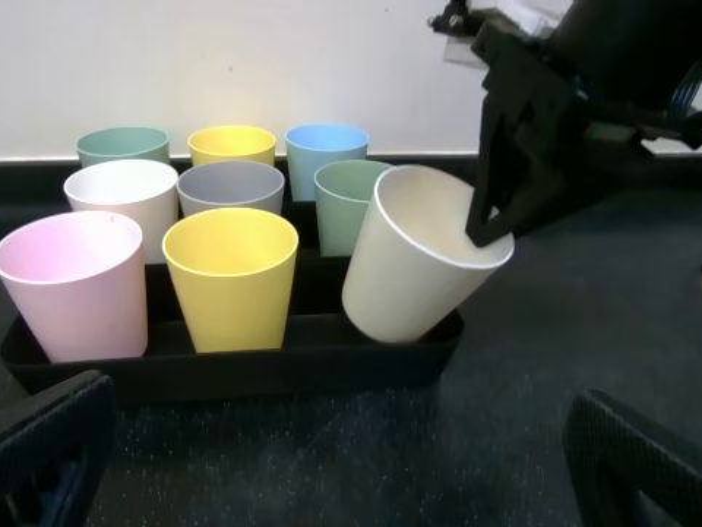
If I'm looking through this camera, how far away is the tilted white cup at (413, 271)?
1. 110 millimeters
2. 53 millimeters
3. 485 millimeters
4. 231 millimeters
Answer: 4. 231 millimeters
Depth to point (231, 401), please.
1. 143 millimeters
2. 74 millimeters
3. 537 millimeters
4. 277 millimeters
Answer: 4. 277 millimeters
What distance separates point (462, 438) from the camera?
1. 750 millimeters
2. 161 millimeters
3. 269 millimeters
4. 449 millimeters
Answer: 3. 269 millimeters
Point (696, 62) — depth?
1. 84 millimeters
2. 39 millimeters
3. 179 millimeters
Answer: 3. 179 millimeters
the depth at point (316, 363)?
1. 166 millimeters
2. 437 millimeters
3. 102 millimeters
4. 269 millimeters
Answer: 4. 269 millimeters
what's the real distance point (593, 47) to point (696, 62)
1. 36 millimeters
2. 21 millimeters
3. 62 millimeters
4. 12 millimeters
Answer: 1. 36 millimeters
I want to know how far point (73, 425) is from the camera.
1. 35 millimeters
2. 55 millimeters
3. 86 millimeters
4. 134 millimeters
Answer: 3. 86 millimeters
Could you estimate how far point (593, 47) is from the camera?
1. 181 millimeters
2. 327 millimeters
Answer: 1. 181 millimeters
